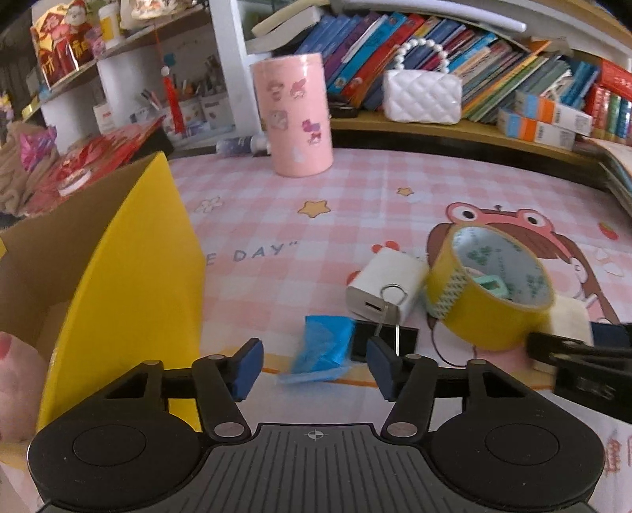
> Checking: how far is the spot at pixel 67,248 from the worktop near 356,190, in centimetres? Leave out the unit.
33.1
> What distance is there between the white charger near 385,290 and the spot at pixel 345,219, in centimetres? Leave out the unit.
12.6
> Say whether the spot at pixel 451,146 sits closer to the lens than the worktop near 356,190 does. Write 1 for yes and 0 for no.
0
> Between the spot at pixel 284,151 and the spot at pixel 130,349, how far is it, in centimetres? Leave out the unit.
31.5
